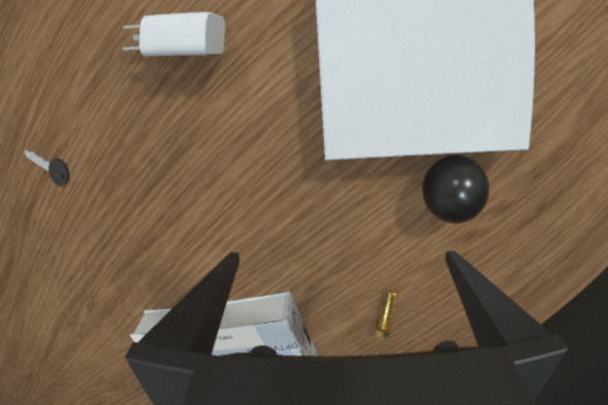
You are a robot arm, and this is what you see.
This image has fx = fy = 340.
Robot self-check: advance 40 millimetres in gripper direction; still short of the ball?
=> Yes.
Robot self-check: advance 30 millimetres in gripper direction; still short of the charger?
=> Yes.
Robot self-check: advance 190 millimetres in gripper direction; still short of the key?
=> No.
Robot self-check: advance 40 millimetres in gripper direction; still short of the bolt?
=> Yes.
